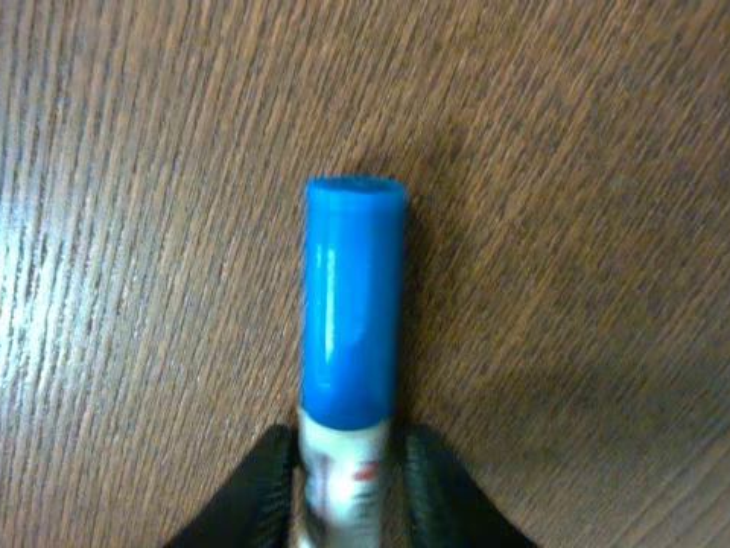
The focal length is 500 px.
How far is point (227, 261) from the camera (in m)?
0.088
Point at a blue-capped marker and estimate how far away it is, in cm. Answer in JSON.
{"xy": [356, 204], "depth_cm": 7.0}
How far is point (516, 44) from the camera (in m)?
0.074
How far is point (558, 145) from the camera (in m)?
0.079
